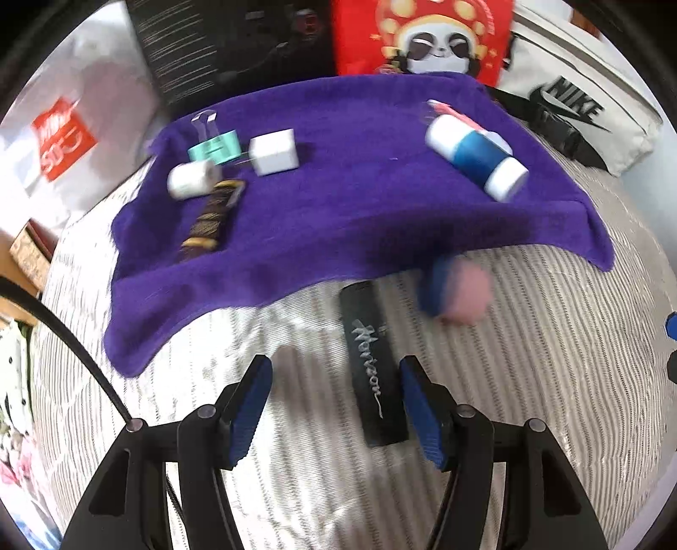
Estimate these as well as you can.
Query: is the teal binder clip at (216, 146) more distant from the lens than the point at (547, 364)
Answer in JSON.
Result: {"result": true}
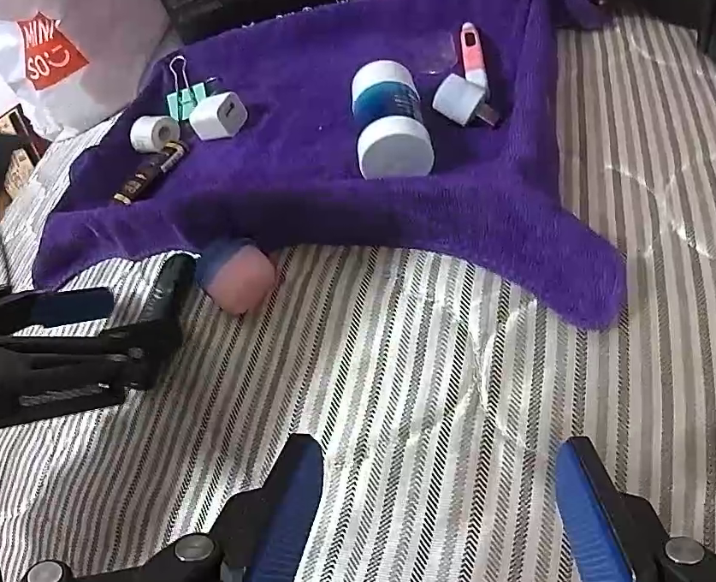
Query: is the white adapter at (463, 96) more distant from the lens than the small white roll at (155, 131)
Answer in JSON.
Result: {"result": false}
